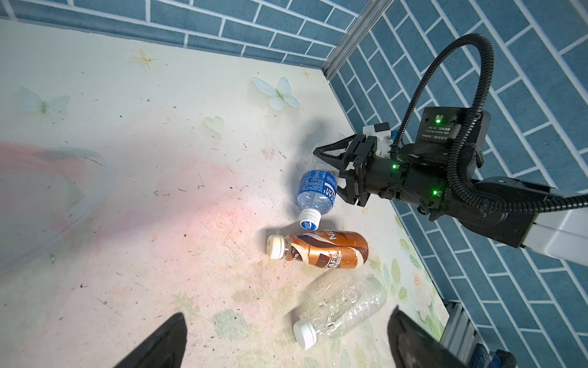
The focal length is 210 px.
Viewed upside down, would the blue-labelled bottle located at [317, 190] look higher in the photo than the brown-and-cream-labelled plastic coffee bottle located at [323, 248]? Answer: no
A gripper heading camera-right to come level with the blue-labelled bottle located at [317, 190] halts here. Which error is this, stopped short or overshot? Answer: stopped short
